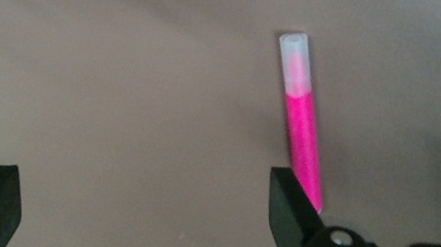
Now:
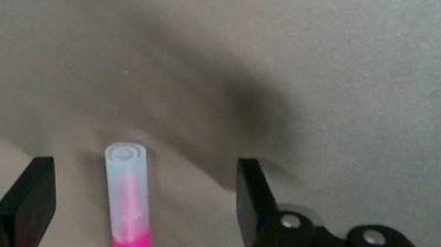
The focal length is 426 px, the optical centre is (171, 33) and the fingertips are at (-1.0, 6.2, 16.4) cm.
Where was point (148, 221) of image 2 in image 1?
[310, 84]
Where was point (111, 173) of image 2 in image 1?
[284, 51]
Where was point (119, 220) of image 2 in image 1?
[291, 81]
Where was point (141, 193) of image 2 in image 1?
[306, 66]
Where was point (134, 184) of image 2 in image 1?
[304, 62]
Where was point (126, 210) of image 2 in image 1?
[296, 75]
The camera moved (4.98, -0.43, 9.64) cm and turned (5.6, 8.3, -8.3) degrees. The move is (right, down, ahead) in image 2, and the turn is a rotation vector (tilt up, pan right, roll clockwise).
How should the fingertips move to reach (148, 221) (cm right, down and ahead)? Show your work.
Same point in image 1: (310, 84)
Lens distortion: small
Without the rotation = (310, 84) rotated by (-5.6, -8.3, 8.3) degrees = (235, 139)
Disparity in x = 235 - 148 = 87 px
Pixels from centre = 235 - 171 = 64 px
Depth = (focal length · move right - pixels from centre · move ahead) / disparity = (426 · 4.98 - 64 · 9.64) / 87 = (2121.48 - 616.96) / 87 = 1504.52 / 87 = 17.3 cm
Right of the camera = (x - centre x) · depth / focal length = (148 - 171) · 17.3 / 426 = -0.9 cm
Down from the camera = (y - centre y) · depth / focal length = (221 - 33) · 17.3 / 426 = 7.6 cm
Offset = (right, down, depth) - fingertips = (-0.9, 7.6, 17.3) - (-1.0, 6.2, 16.4) = (0.1, 1.4, 0.9) cm
Would closing now pinch that exact spot? maybe
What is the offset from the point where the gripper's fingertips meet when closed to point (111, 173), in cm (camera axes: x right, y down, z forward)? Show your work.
Same point in image 1: (284, 51)
Lens distortion: small
Without the rotation = (284, 51) rotated by (-5.6, -8.3, 8.3) degrees = (214, 103)
Disparity in x = 214 - 111 = 103 px
Pixels from centre = 214 - 171 = 43 px
Depth = (focal length · move right - pixels from centre · move ahead) / disparity = (426 · 4.98 - 43 · 9.64) / 103 = (2121.48 - 414.52) / 103 = 1706.96 / 103 = 16.6 cm
Right of the camera = (x - centre x) · depth / focal length = (111 - 171) · 16.6 / 426 = -2.3 cm
Down from the camera = (y - centre y) · depth / focal length = (173 - 33) · 16.6 / 426 = 5.5 cm
Offset = (right, down, depth) - fingertips = (-2.3, 5.5, 16.6) - (-1.0, 6.2, 16.4) = (-1.3, -0.7, 0.2) cm
Would closing now pinch that exact spot? yes
